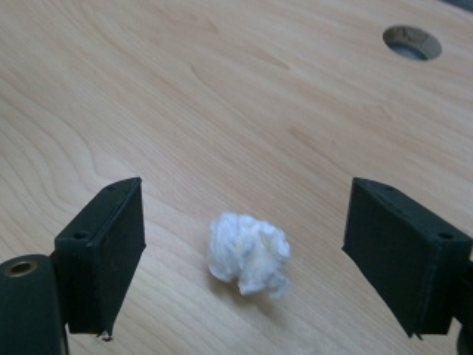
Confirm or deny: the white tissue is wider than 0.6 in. yes
